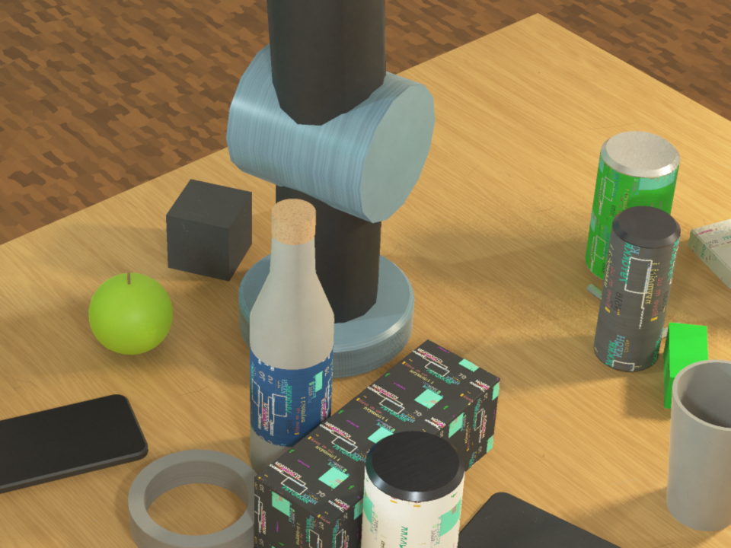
- I'd like to know the distance between the block seen at (x=209, y=230) and the spot at pixel (x=442, y=498). Reply in plain English.
- The straight-line distance between the block seen at (x=209, y=230) and the spot at pixel (x=442, y=498) is 1.4 feet.
- Is it the case that the bottle seen at (x=289, y=340) is closer to the camera than the block seen at (x=209, y=230)? Return a boolean.
- true
- In three-dimensional space, how far apart are the bottle seen at (x=289, y=340) and the spot at pixel (x=27, y=486)? Reply in plain English.
- The spot at pixel (x=27, y=486) lies at a distance from the bottle seen at (x=289, y=340) of about 0.8 feet.
- Depth comparison between the spot at pixel (x=127, y=452) and the spot at pixel (x=225, y=178): which is farther? Reply in plain English.
- Of the spot at pixel (x=127, y=452) and the spot at pixel (x=225, y=178), the one farther from the camera is the spot at pixel (x=225, y=178).
- Between the spot at pixel (x=634, y=127) and the spot at pixel (x=27, y=486), which is further from where the shot was taken? Reply in plain English.
- Of the spot at pixel (x=27, y=486) and the spot at pixel (x=634, y=127), the one farther from the camera is the spot at pixel (x=634, y=127).
